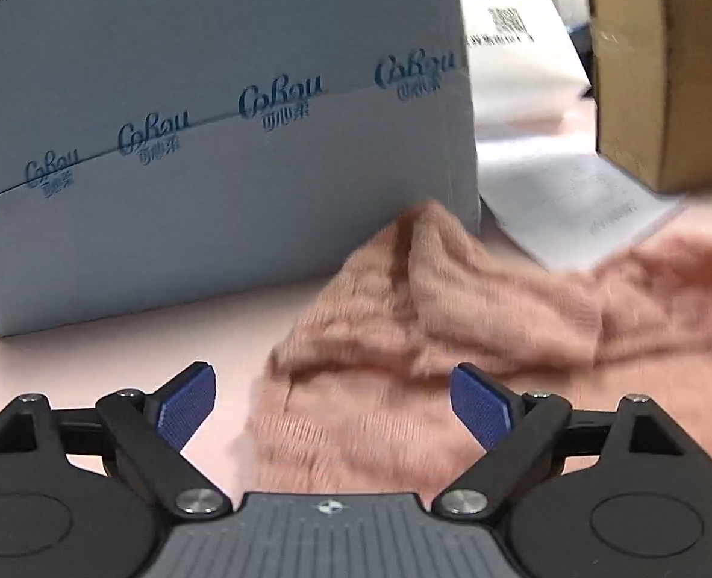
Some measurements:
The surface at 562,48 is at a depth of forty-eight centimetres.
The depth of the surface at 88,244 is thirty-one centimetres.
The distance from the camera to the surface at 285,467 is twenty centimetres.
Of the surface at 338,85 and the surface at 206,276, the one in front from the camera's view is the surface at 338,85.
